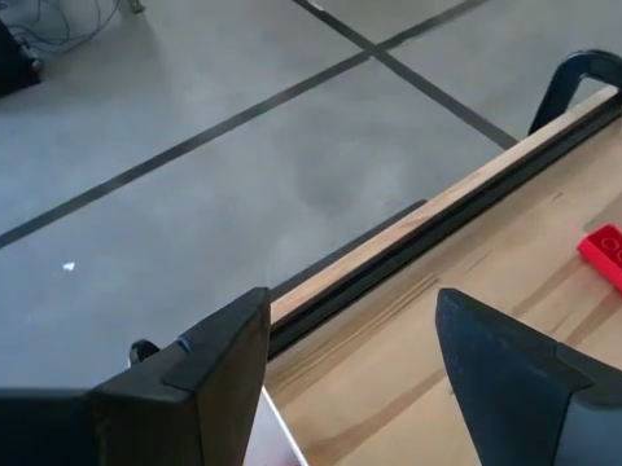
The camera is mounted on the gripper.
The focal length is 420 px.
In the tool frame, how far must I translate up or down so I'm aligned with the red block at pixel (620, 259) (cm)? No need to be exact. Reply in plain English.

Shift 8 cm down.

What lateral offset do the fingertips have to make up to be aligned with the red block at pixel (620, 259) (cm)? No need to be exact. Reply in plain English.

Estimate: 24 cm to the right.

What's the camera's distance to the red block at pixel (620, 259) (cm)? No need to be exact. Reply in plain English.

Depth: 35 cm.

